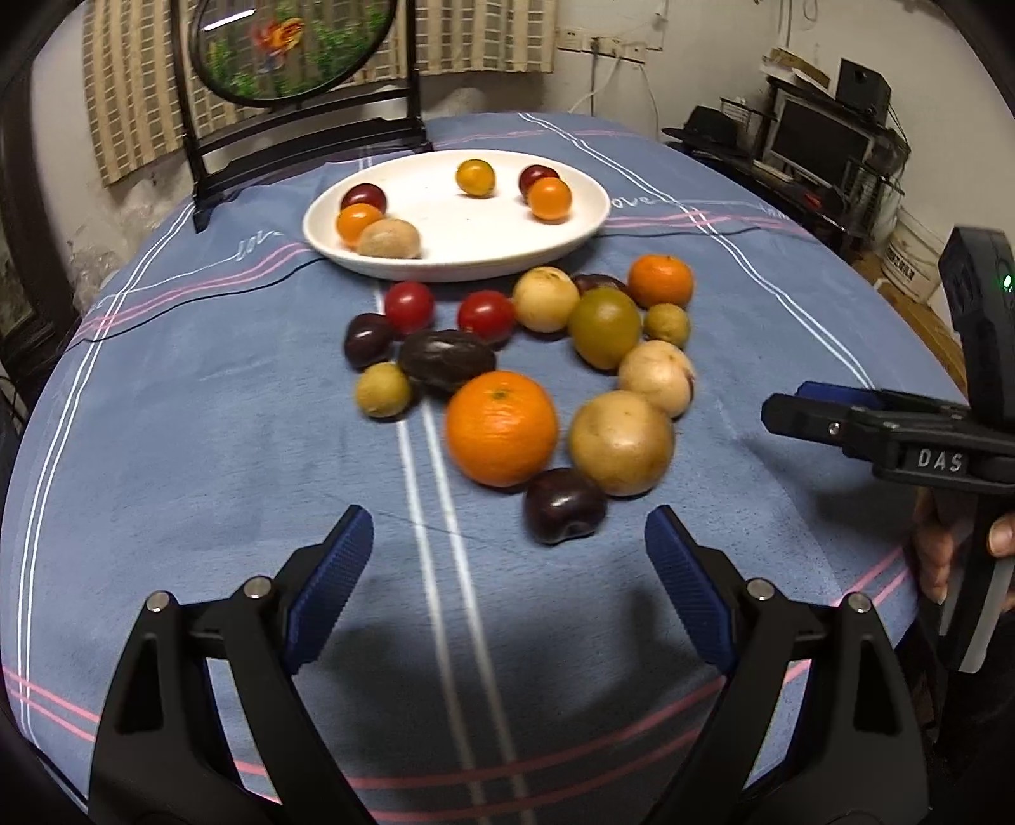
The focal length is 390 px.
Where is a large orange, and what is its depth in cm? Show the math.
Pixel: (502, 419)
Edges: (501, 370), (501, 487)
Size in pixels = 487 - 370 = 117 px
Physical size ~ 4.5 cm
Distance from the camera = focal length * physical size / size in pixels = 390 * 4.5 / 117 = 15.0 cm
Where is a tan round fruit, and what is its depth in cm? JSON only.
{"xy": [622, 439], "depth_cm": 14.4}
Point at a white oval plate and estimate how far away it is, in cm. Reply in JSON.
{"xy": [474, 238], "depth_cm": 28.7}
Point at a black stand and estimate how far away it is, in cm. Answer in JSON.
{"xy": [379, 132], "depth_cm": 45.6}
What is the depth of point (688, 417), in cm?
18.5
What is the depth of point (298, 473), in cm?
16.0
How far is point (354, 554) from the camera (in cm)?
9.5
